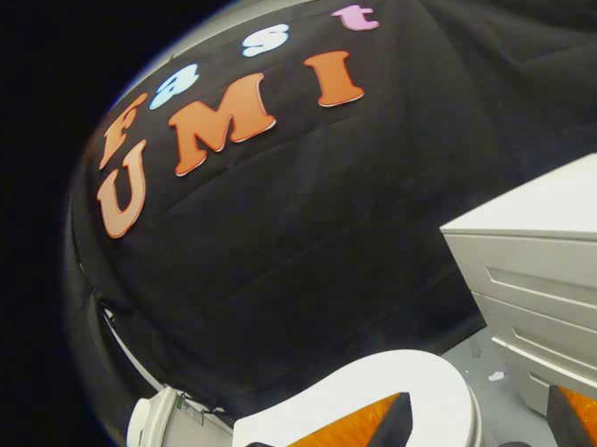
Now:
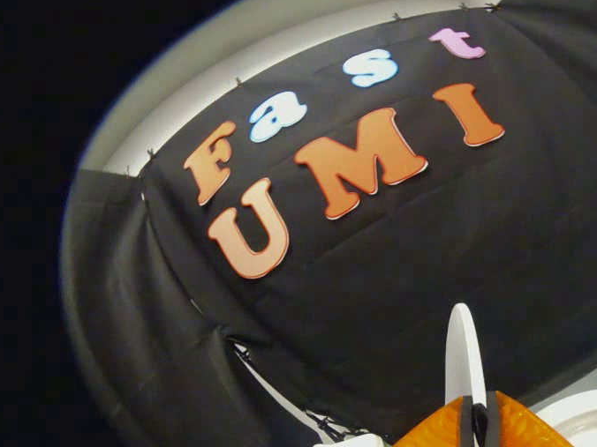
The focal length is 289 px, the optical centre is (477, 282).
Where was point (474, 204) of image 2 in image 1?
[312, 162]
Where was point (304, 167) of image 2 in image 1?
[173, 128]
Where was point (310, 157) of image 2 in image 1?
[180, 119]
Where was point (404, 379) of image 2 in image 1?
[241, 351]
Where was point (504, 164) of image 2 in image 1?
[354, 123]
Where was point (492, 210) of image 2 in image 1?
[330, 168]
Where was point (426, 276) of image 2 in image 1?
[256, 236]
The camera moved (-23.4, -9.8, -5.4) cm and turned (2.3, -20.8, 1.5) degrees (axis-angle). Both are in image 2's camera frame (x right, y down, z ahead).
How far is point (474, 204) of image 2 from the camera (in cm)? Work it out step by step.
In image 1: (312, 162)
Lens distortion: too large to triangulate
Depth ≈ 98.3 cm
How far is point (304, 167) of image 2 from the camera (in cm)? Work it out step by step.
In image 1: (173, 128)
Lens distortion: too large to triangulate
Depth ≈ 80.3 cm
